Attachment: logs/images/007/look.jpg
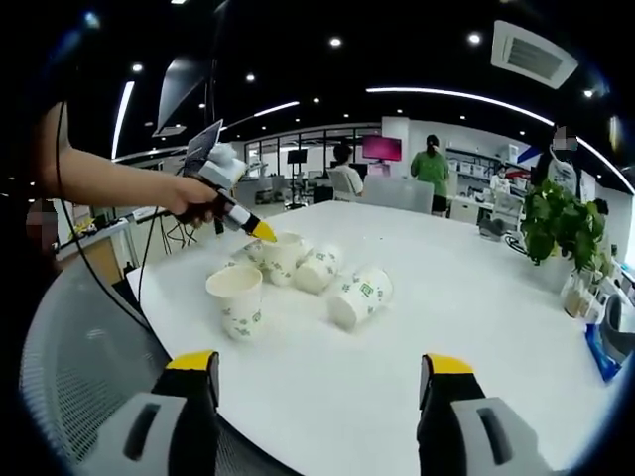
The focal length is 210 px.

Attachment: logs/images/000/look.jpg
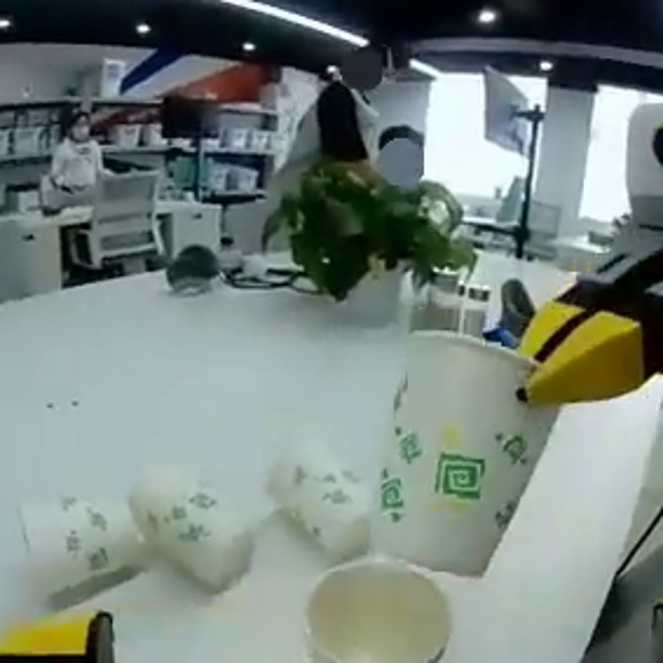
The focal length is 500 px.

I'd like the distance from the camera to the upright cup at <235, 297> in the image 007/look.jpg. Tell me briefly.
The upright cup at <235, 297> in the image 007/look.jpg sits about 209 mm away.
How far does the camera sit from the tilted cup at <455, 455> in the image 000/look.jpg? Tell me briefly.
That's 172 mm.
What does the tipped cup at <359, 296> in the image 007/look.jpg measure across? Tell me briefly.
Somewhere near 55 mm.
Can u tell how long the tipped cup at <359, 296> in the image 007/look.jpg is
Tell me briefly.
100 mm end to end.
